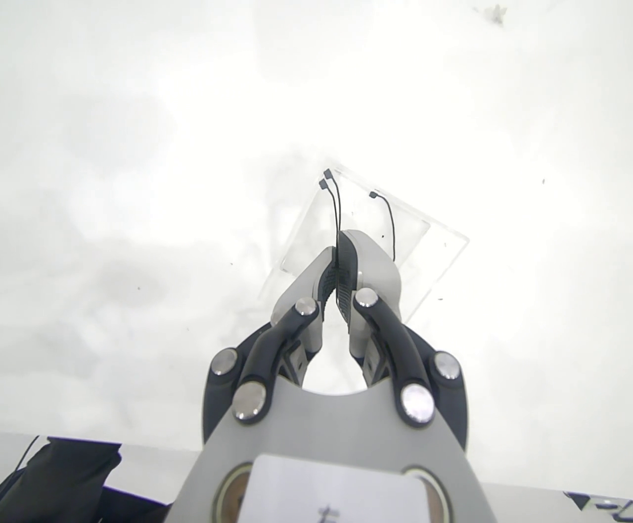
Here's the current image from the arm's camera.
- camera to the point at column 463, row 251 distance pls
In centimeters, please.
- 16.8 centimeters
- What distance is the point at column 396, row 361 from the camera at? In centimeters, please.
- 6.1 centimeters
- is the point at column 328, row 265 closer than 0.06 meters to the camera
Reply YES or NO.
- NO
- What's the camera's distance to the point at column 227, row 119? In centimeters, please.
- 13.7 centimeters
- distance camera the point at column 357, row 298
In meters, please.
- 0.073 meters
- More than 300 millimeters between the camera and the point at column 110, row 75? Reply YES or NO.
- NO
